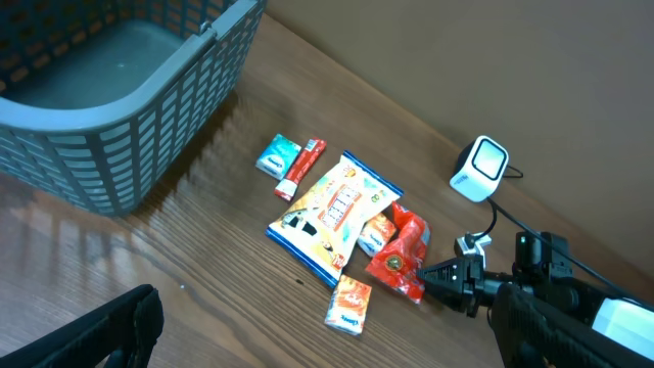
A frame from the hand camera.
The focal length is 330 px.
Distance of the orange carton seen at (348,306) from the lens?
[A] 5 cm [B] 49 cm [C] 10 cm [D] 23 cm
[B]
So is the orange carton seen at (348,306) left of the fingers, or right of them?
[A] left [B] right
[B]
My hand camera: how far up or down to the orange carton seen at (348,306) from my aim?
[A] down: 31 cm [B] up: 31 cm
[A]
